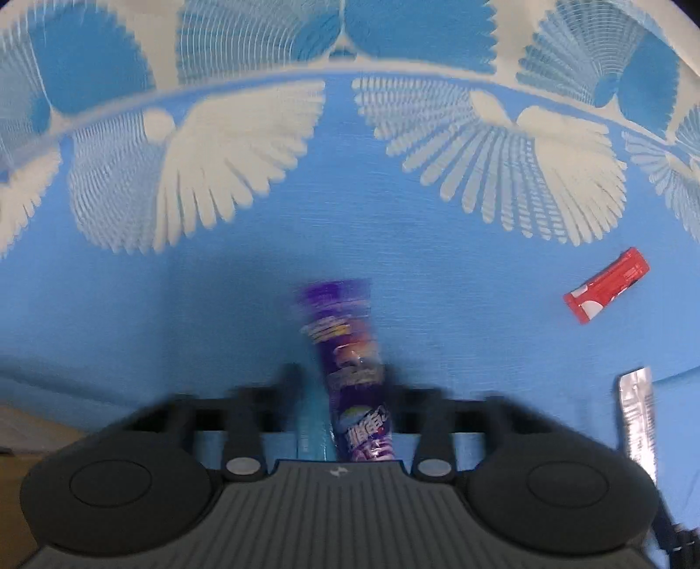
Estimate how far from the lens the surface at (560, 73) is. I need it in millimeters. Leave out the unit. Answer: 205
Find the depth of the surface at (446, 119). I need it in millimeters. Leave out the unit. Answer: 220
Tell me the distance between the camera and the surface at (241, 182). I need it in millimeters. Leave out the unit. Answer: 210
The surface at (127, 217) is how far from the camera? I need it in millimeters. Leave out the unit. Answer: 206
